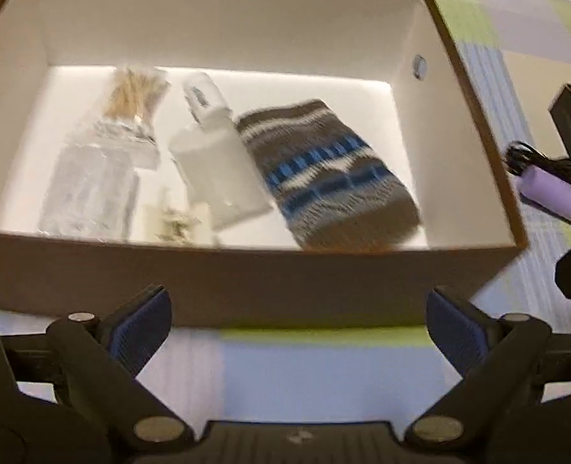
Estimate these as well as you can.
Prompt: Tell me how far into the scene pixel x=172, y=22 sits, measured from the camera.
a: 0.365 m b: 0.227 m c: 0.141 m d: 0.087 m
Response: a

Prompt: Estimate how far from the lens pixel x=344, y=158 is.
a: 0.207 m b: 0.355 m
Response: b

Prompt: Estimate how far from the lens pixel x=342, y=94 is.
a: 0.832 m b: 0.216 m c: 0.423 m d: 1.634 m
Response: c

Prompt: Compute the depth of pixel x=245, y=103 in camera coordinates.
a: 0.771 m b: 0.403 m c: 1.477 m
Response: b

